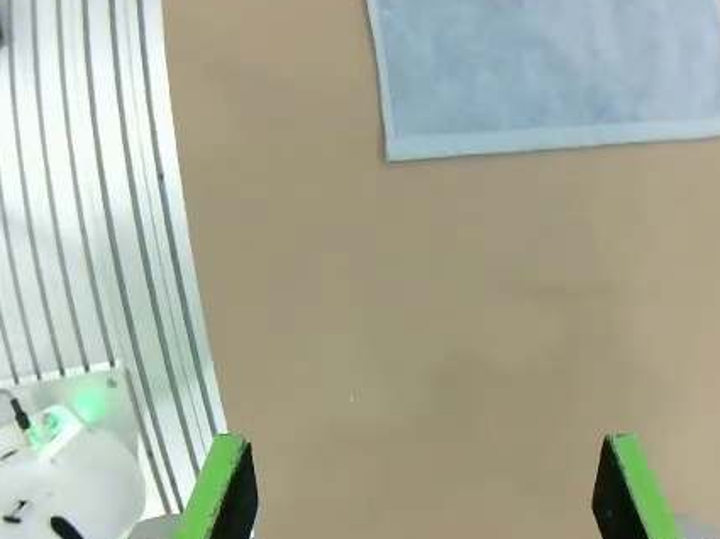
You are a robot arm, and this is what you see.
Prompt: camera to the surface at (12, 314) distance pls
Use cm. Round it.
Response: 58 centimeters

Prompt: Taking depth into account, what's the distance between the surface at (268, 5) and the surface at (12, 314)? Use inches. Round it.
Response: 16 inches

